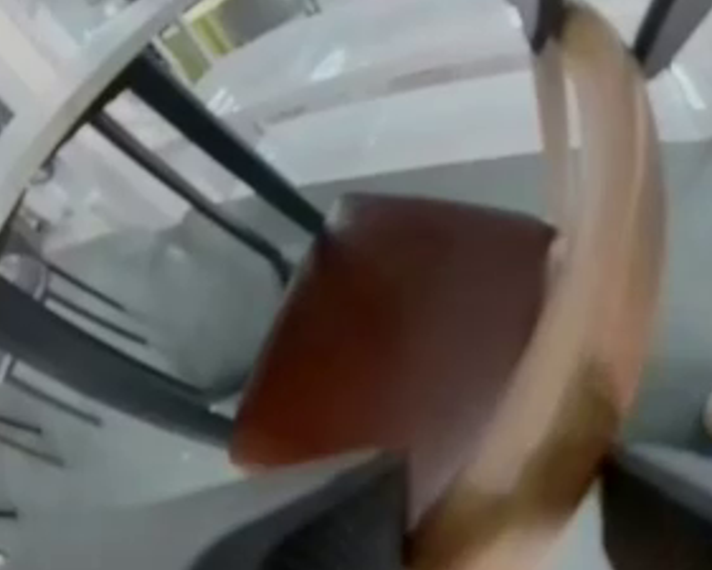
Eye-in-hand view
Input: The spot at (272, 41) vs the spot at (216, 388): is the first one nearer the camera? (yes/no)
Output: no
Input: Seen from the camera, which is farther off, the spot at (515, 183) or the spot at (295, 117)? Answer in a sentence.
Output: The spot at (295, 117) lies farther out.
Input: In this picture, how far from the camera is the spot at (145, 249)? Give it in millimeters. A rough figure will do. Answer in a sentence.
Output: I'd say 1750 mm.
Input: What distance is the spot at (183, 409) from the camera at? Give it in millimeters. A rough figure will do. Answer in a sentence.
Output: It's about 551 mm away.
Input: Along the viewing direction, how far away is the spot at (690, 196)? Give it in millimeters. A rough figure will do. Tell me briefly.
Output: 653 mm, roughly.
